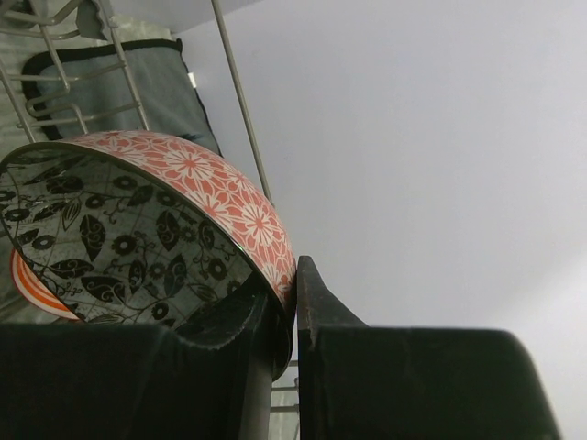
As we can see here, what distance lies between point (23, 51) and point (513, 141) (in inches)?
22.04

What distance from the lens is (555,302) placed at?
56.2 cm

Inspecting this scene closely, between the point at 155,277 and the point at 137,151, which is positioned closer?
the point at 137,151

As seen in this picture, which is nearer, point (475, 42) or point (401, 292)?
point (475, 42)

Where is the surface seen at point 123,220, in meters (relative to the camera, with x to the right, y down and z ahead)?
(-0.079, 0.001, 0.160)

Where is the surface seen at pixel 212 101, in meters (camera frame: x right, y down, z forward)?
(-0.137, -0.181, 0.559)

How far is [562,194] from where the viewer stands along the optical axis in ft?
1.678

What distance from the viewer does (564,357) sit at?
58.9 centimetres

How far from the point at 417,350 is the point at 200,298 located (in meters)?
0.151

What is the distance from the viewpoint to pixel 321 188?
0.571m

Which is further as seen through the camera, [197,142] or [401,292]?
[401,292]

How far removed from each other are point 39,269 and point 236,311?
0.113m

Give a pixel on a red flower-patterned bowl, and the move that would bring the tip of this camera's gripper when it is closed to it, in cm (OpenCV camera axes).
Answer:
(211, 179), offset (-2.2, -3.0, -4.1)

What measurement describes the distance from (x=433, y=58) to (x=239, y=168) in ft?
1.070

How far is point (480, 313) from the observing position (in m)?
0.592

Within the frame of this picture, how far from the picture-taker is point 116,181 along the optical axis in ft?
0.492

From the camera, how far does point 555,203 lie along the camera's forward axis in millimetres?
517

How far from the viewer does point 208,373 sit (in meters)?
0.046
